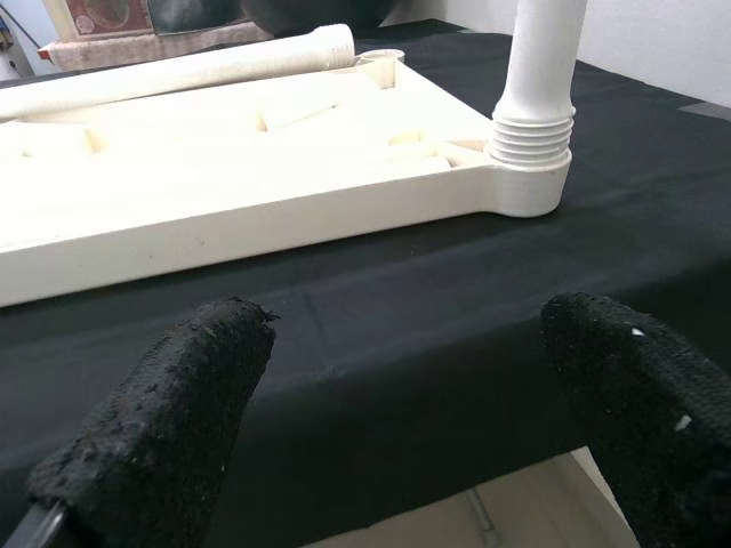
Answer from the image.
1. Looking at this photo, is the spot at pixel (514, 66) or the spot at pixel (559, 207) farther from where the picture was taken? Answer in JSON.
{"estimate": "spot at pixel (559, 207)"}
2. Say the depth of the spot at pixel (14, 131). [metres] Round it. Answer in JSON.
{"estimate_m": 0.38}
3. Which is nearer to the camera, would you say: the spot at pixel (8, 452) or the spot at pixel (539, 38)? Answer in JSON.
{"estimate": "spot at pixel (8, 452)"}
